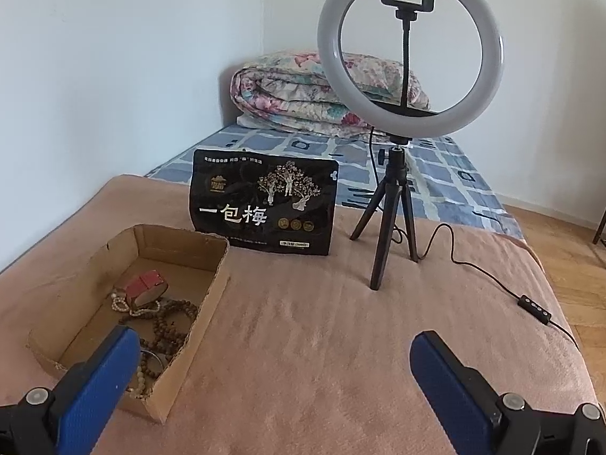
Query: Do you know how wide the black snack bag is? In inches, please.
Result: 6.0 in
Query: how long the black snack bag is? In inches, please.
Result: 9.2 in
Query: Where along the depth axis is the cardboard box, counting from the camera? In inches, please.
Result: 14.3 in
